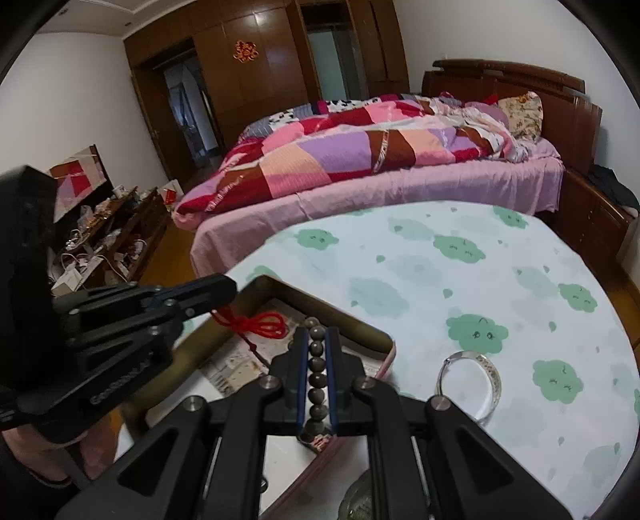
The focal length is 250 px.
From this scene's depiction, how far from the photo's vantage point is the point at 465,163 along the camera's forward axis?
80.5cm

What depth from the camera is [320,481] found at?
0.132 metres

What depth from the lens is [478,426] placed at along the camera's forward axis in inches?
1.98

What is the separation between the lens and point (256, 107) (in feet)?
8.319

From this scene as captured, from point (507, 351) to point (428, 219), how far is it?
21.2cm

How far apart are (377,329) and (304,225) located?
231mm

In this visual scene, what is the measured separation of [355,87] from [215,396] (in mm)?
3702

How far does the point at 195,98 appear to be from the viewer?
3380 millimetres

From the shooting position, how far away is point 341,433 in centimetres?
6.8

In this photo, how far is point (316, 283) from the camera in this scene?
27.9cm

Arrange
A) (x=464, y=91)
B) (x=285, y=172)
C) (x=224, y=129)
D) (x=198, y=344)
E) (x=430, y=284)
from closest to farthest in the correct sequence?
(x=198, y=344) < (x=430, y=284) < (x=285, y=172) < (x=464, y=91) < (x=224, y=129)

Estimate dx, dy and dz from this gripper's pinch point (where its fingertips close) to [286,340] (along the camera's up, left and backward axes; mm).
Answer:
(-28, 26, -100)

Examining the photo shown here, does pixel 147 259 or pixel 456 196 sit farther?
pixel 147 259

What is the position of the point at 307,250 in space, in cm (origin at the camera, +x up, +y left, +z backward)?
(3.0, 0.7, -31.9)

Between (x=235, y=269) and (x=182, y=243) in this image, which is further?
(x=182, y=243)

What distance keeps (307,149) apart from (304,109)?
1.233m

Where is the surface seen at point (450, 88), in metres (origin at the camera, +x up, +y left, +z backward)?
(1.725, -1.292, -1.523)

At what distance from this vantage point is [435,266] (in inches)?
10.17

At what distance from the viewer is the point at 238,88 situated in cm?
231.1

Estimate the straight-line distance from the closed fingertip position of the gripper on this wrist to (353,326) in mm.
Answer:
73

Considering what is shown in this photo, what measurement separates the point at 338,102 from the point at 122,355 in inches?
88.63

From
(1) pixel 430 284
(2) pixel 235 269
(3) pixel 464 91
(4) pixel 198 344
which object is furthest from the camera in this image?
(3) pixel 464 91

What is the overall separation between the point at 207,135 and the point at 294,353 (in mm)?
5079

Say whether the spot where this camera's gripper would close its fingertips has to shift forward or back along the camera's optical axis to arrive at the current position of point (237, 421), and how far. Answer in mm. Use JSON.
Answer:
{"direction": "back", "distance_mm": 69}

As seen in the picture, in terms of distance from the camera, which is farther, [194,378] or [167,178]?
[167,178]

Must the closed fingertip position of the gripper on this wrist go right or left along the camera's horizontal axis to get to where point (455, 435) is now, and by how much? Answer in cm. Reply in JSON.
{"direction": "right", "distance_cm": 3.9}

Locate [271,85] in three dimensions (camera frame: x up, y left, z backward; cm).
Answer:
(233.3, 51.5, -236.0)
